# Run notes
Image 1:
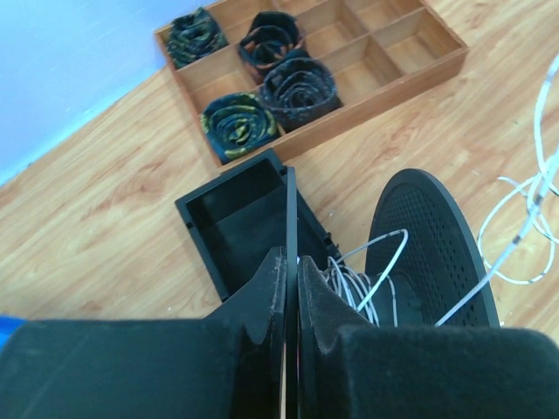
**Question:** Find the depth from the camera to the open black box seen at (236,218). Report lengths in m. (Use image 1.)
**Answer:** About 0.471 metres.

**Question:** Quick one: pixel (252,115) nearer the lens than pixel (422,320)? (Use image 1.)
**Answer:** no

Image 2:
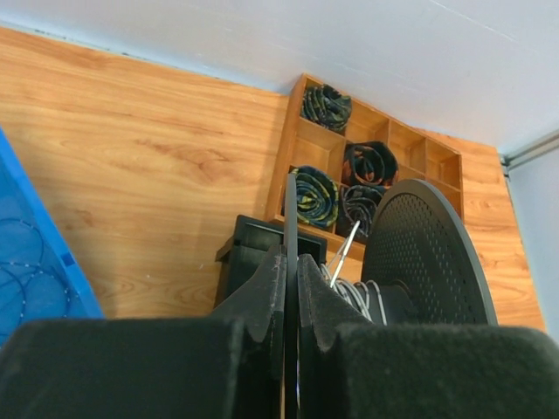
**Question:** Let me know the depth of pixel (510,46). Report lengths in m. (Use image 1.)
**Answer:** I'd say 0.505 metres.

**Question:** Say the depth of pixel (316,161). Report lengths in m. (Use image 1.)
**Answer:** Depth: 0.486 metres.

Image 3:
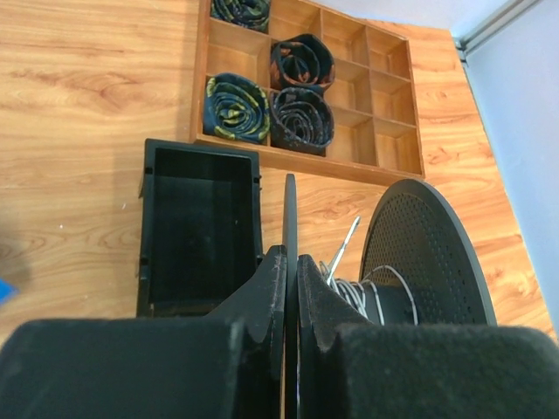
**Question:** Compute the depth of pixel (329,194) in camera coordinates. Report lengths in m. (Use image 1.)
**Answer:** I'd estimate 0.467 metres.

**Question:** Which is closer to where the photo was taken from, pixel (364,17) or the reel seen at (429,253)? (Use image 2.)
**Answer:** It looks like the reel seen at (429,253) is nearer.

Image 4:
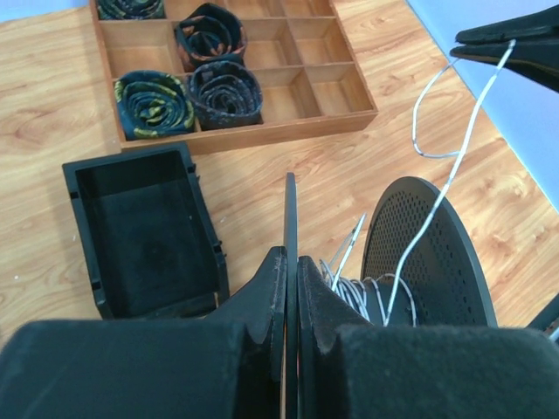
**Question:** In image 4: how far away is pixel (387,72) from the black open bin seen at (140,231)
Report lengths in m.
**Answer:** The distance is about 0.475 metres.

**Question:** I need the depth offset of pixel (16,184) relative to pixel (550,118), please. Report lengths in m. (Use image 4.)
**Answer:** Estimated -0.226 metres.

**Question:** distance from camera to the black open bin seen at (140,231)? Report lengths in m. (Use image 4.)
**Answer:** It's about 0.441 metres away.

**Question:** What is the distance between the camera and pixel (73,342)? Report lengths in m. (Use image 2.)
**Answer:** Estimated at 0.033 metres.

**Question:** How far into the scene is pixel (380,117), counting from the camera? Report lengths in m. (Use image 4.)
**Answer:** 0.599 metres, roughly.

